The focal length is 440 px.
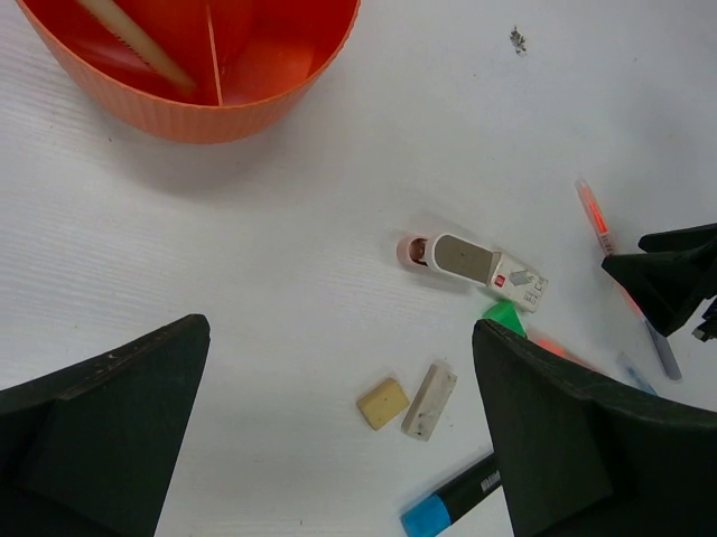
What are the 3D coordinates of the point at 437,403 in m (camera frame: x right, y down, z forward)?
(0.062, 0.095, 0.324)

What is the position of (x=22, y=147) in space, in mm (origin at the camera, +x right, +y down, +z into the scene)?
(-179, -69, 234)

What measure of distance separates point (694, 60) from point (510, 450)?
20.13 inches

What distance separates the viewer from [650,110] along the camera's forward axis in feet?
1.360

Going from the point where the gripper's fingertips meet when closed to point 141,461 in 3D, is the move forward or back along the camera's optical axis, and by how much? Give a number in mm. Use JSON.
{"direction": "back", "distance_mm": 45}

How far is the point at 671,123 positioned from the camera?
16.80 inches

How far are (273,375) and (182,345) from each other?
0.167 metres

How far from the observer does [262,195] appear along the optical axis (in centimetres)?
28.2

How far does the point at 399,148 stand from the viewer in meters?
0.317

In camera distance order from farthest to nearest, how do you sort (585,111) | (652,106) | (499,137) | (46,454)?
1. (652,106)
2. (585,111)
3. (499,137)
4. (46,454)

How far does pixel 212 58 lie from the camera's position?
0.179 meters

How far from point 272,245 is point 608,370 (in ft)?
1.095

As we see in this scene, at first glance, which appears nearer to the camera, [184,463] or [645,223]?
[184,463]

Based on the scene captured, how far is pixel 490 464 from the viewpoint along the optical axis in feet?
1.140

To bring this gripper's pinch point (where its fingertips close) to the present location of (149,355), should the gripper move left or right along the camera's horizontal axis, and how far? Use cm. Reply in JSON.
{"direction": "left", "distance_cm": 4.6}

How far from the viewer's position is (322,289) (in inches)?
11.79

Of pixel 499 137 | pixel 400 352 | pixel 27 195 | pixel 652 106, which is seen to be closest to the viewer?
pixel 27 195

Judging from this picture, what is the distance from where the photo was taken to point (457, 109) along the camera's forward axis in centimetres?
33.4

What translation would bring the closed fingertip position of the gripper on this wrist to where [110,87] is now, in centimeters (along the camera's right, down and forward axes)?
(-9.2, -9.2, 2.5)

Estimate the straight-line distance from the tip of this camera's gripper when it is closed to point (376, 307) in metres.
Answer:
0.167

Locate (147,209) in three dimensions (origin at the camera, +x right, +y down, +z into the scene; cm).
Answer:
(-12.2, -3.9, 25.7)

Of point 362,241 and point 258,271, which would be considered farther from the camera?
point 362,241

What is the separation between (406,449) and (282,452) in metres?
0.094

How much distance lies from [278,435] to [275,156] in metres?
0.185

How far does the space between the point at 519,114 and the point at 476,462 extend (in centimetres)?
28.6

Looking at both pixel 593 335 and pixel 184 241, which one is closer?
pixel 184 241

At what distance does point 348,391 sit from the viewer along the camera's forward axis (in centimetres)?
31.0
